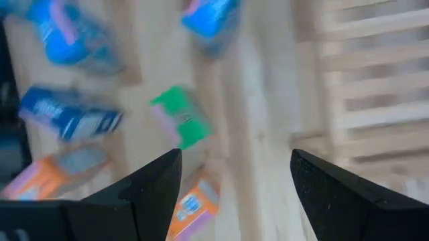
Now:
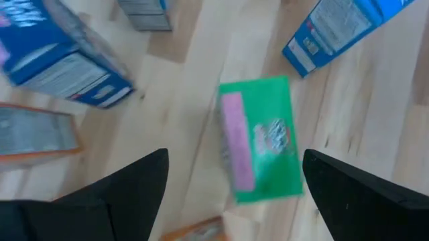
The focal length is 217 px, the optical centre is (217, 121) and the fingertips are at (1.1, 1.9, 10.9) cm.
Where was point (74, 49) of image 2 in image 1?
[81, 114]
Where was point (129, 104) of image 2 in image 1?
[124, 122]
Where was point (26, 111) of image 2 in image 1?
[74, 151]
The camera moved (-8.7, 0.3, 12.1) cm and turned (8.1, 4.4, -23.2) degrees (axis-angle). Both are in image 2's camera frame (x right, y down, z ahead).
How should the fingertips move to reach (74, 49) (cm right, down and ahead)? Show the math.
Same point in image 1: (81, 114)
Lens distortion: small
Without the rotation = (81, 114) rotated by (-8.1, -4.4, 23.2) degrees = (67, 86)
Disparity in y = 86 - 49 = 37 px
Pixels from centre = 86 - 121 = -35 px
Depth = (focal length · move down - pixels from centre · move ahead) / disparity = (217 · 0.3 - (-35) · 12.1) / 37 = (65.1 - (-423.5)) / 37 = 488.6 / 37 = 13.2 cm
Right of the camera ≈ -8.8 cm
Down from the camera ≈ -4.5 cm
From the fingertips = (right, down, depth) - fingertips = (-8.8, -4.5, 13.2) - (1.1, 1.9, 10.9) = (-9.9, -6.4, 2.3) cm
If I closed now, would that point be between the fingertips? no
